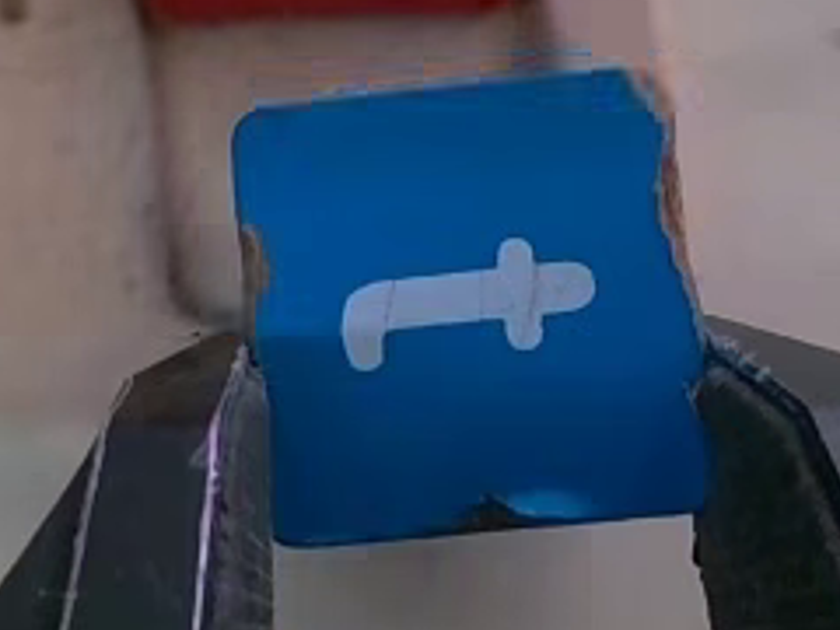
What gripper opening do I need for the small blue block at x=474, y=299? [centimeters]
~3.0 centimeters.
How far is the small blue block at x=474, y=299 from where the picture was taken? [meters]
~0.095 meters.
